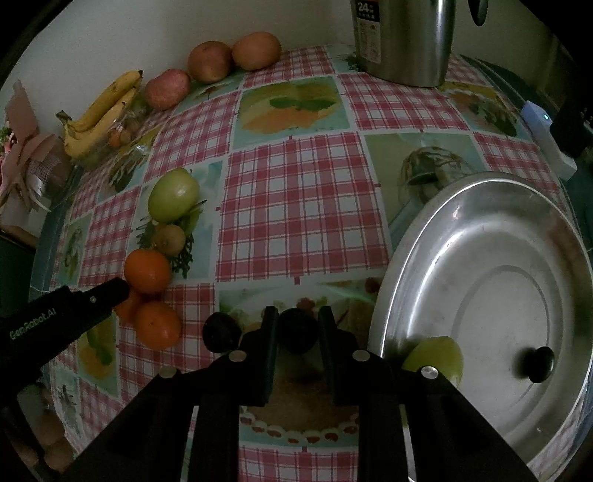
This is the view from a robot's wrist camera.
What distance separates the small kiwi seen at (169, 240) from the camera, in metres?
0.158 metres.

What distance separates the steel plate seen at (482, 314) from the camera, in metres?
0.112 metres.

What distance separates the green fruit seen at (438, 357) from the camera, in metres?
0.090 metres.

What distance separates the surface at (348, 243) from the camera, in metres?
0.149 metres.

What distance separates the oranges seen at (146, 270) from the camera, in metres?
0.142 metres.

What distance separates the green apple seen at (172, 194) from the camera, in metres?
0.160 metres.

